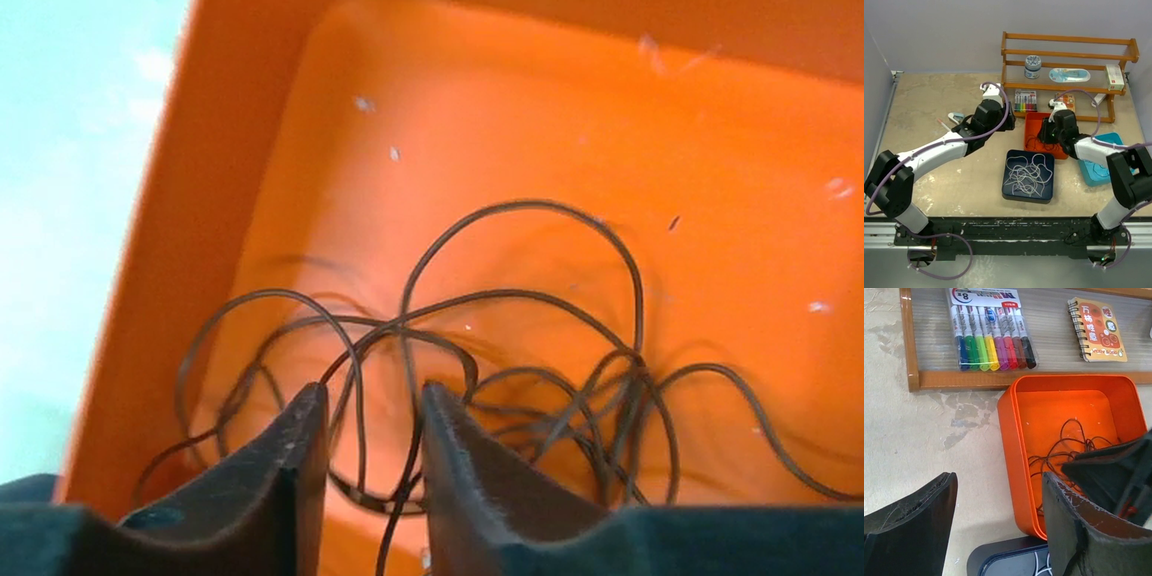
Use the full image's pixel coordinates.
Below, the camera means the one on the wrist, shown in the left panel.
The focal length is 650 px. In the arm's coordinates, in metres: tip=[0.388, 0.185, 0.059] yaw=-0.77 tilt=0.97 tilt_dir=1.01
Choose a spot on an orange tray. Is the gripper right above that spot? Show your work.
Orange tray: at (185, 260)
Spot straight below the gripper: (413, 387)
Offset right in the image: about -0.054 m
Offset up in the image: about 0.034 m
Image right, in the arm's axes = (cos(yaw), sin(yaw)) = (cos(-0.77), sin(-0.77)) = (0.718, -0.696)
Image up, in the arm's axes = (-sin(yaw), cos(yaw)) = (0.696, 0.718)
Move = offset right * image right + offset up * image up = -0.054 * (0.718, -0.696) + 0.034 * (0.696, 0.718) = (-0.015, 0.062) m
Target = tip + move = (0.388, 0.185) + (-0.015, 0.062) = (0.373, 0.247) m
Length of the move = sqrt((-0.015)^2 + 0.062^2) = 0.064 m
Lined up (within 0.02 m)? 0.064 >= 0.02, so no
